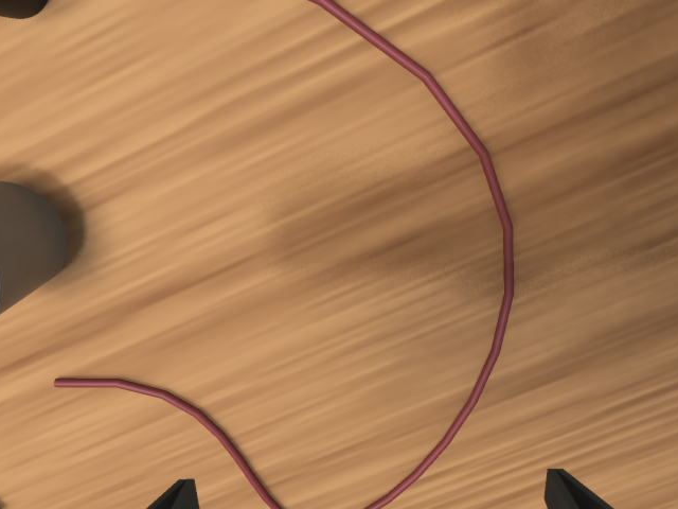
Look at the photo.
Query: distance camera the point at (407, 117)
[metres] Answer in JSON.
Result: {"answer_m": 0.174}
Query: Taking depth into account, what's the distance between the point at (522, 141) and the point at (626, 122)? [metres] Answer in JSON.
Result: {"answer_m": 0.037}
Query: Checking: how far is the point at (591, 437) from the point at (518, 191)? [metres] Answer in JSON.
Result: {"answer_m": 0.118}
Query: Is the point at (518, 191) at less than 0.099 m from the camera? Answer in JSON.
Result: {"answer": false}
